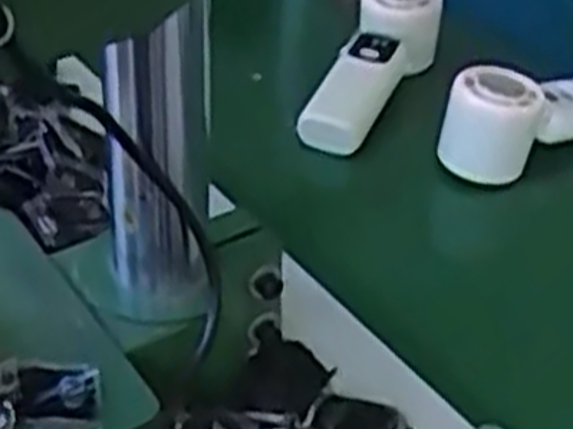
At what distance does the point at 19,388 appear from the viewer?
0.454m

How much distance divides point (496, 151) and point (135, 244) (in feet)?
0.887

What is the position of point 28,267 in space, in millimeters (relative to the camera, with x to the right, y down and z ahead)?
(-125, 26, 533)

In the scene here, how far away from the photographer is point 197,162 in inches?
18.86

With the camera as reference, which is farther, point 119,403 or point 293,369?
point 293,369

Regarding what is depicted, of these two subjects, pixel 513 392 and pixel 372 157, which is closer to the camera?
pixel 372 157

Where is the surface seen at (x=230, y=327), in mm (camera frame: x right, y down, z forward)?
(-26, 53, 521)

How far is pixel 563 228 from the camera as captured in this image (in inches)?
29.61

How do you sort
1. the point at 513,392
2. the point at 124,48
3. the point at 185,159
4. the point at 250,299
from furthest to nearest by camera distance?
the point at 513,392, the point at 250,299, the point at 185,159, the point at 124,48

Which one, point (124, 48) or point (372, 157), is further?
point (372, 157)

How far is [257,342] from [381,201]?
0.674 ft

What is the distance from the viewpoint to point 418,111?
29.09 inches

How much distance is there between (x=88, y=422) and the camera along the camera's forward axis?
0.438 metres

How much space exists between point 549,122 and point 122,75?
0.336 metres

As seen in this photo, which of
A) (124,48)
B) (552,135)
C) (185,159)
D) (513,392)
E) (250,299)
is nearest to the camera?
(124,48)

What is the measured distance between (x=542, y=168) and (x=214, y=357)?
308mm

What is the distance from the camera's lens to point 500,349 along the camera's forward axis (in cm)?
81.1

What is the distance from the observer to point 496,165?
685mm

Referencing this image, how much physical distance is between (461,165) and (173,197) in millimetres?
255

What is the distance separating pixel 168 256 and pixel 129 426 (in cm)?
8.8

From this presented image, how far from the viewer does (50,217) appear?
1.971 ft

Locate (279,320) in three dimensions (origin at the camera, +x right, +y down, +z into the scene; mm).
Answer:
(-4, 53, 556)

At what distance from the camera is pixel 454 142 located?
680mm
